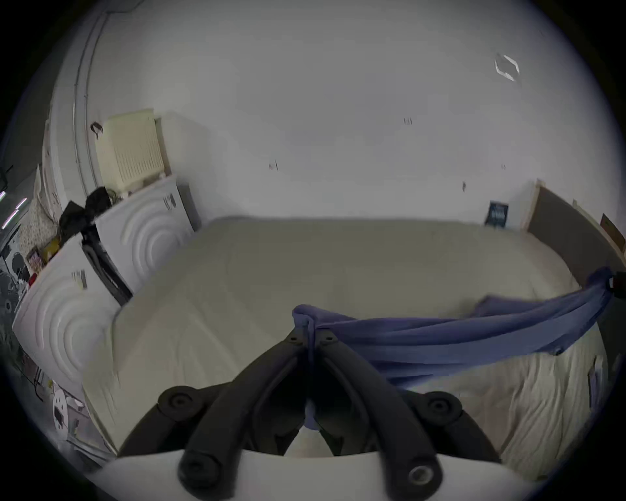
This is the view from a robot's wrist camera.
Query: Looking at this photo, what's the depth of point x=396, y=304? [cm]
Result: 41.5 centimeters
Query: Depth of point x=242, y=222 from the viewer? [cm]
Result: 93.3 centimeters
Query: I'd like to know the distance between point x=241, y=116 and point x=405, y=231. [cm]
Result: 93.3 centimeters
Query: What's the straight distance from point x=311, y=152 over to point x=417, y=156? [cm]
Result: 48.8 centimeters
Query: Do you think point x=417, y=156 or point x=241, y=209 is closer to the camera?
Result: point x=417, y=156
